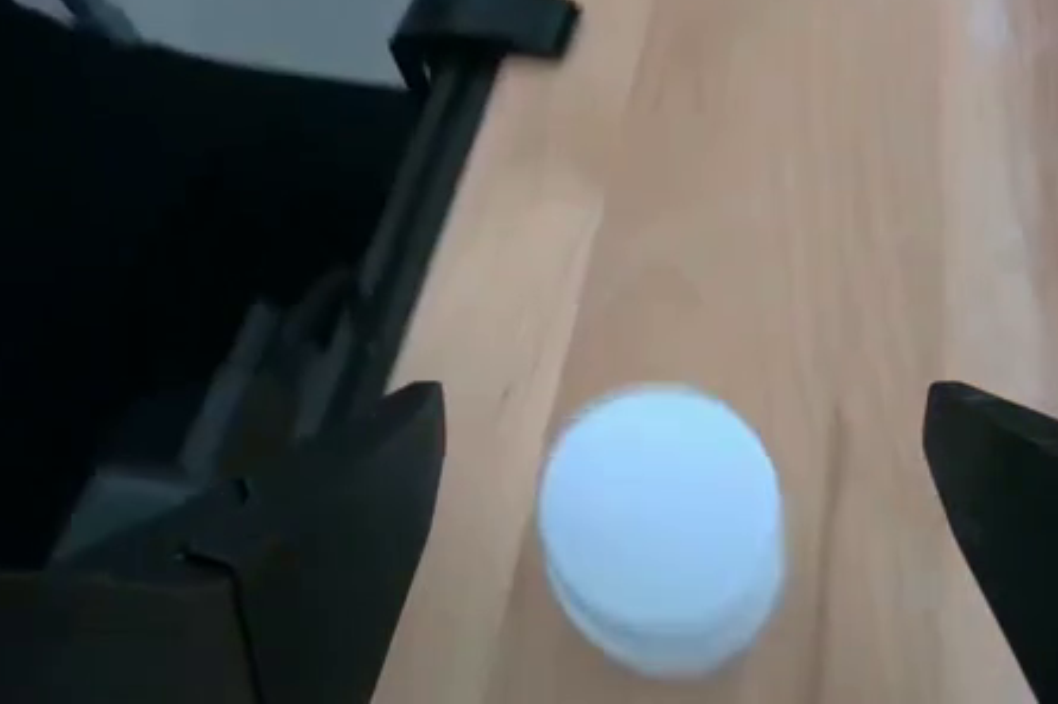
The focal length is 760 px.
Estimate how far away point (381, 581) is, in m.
0.08
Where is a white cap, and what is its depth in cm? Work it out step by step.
Position in the image: (659, 522)
Edge pixels: (540, 531), (781, 531)
Apparent size = 781 − 540 = 241 px
Real size ≈ 3.4 cm
Distance from the camera = focal length × real size / apparent size = 760 × 3.4 / 241 = 10.7 cm
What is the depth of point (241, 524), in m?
0.06
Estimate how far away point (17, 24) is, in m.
0.49
